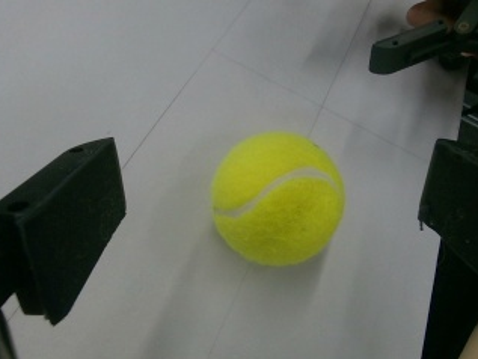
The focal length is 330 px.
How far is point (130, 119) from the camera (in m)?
0.21
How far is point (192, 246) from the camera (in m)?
0.18
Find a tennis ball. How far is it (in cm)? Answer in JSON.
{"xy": [276, 183], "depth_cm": 13.9}
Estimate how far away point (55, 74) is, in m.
0.21
